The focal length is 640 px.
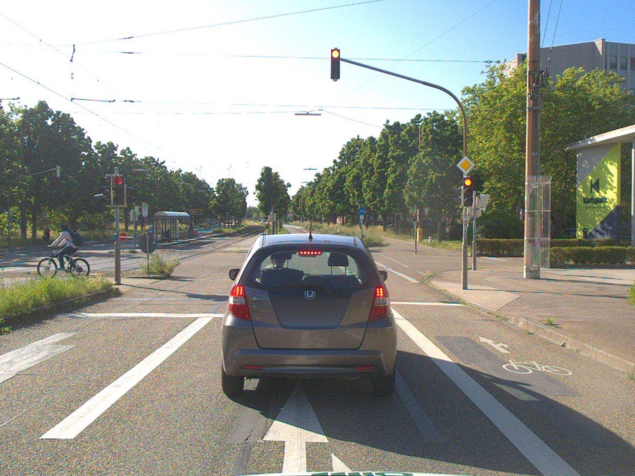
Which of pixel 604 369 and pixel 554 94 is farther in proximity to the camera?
pixel 554 94

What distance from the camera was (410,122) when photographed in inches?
2652

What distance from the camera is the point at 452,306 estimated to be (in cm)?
1437

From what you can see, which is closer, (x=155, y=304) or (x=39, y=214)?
(x=155, y=304)

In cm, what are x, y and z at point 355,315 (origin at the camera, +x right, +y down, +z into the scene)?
(34, 65, 570)

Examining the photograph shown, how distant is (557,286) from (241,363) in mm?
15117

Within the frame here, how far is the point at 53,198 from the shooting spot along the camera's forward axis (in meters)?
66.5

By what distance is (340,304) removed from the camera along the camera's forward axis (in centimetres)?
587

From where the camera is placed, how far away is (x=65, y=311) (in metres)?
12.7

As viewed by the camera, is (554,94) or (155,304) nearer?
(155,304)

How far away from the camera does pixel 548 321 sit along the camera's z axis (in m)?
10.9

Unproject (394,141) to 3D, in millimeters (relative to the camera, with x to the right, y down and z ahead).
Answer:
(8041, -9675, 66820)

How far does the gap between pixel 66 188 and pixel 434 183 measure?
39344 millimetres

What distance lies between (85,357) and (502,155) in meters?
49.9

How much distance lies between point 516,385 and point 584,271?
878 inches

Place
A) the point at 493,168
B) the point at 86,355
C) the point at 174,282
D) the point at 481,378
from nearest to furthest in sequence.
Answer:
the point at 481,378 < the point at 86,355 < the point at 174,282 < the point at 493,168

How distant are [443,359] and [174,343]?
371cm

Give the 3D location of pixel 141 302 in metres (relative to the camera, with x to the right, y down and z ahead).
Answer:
(-3.95, 1.39, 14.44)

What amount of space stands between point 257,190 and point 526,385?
168ft

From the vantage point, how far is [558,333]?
9.96 meters

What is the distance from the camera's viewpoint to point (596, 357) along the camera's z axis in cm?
846

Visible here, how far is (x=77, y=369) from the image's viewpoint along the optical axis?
7316 mm

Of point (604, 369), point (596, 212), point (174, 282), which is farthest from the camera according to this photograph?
point (596, 212)
